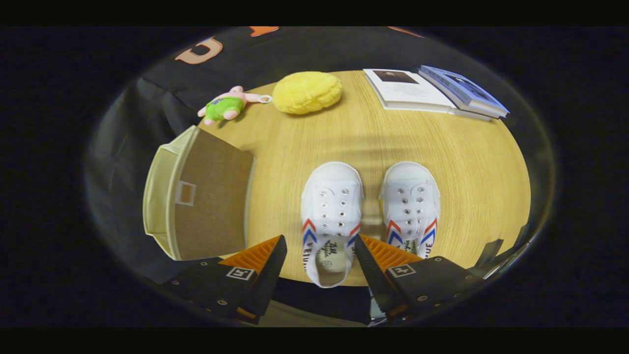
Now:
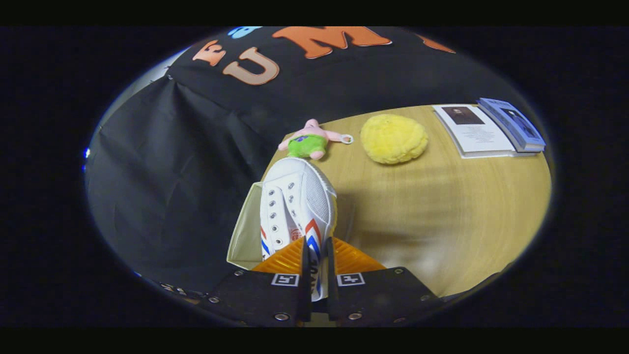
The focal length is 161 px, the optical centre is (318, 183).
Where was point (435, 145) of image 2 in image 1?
[355, 97]
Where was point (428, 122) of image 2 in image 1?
[354, 81]
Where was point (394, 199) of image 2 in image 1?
[300, 148]
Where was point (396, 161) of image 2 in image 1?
[303, 109]
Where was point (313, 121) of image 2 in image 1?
[238, 87]
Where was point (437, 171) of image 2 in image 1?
[352, 119]
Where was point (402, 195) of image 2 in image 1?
[309, 144]
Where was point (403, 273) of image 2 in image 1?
on the gripper
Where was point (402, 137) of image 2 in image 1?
[309, 84]
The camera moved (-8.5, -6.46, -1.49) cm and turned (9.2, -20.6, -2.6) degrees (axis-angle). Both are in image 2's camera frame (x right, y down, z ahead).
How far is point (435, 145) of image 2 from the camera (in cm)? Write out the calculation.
Match in image 1: (355, 97)
Lens distortion: too large to triangulate
Estimated depth ≈ 31.0 cm
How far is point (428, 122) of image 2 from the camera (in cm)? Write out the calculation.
Match in image 1: (354, 81)
Lens distortion: too large to triangulate
Estimated depth ≈ 34.9 cm
